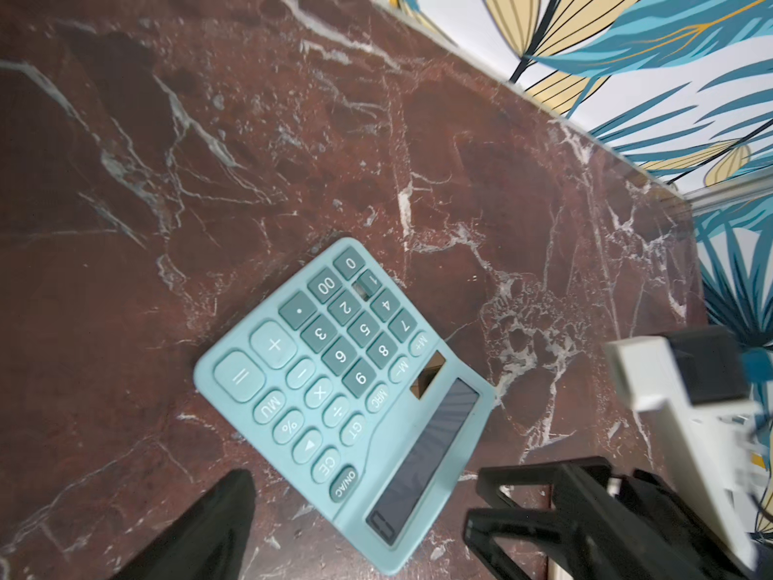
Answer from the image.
width (the calculator)	6.2 in
